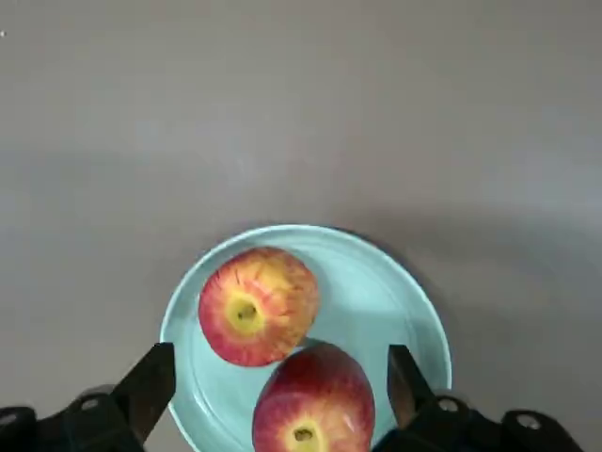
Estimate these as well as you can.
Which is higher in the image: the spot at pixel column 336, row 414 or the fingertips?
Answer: The fingertips.
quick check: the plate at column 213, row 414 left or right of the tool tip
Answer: Left.
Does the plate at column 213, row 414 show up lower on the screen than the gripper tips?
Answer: Yes.
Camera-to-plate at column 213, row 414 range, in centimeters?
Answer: 27.2 cm.
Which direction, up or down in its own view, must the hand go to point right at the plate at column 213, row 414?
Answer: Down.
